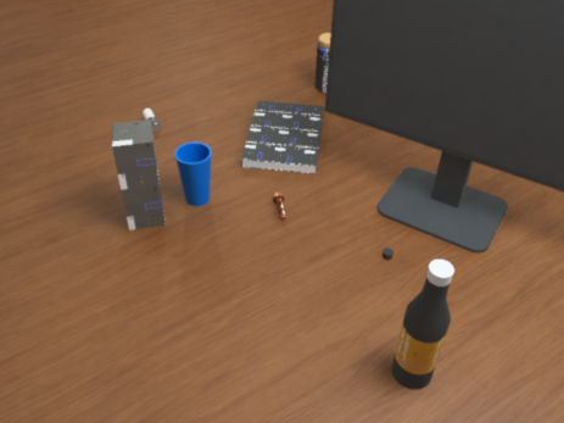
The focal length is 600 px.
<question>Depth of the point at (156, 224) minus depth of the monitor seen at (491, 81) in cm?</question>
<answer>~15.4 cm.</answer>
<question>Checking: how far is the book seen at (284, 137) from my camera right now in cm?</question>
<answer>~131.9 cm.</answer>
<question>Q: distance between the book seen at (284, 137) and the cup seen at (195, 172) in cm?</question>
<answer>~28.2 cm.</answer>
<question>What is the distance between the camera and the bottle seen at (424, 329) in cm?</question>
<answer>~79.8 cm.</answer>
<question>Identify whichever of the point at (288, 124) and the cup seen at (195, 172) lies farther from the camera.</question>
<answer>The point at (288, 124).</answer>
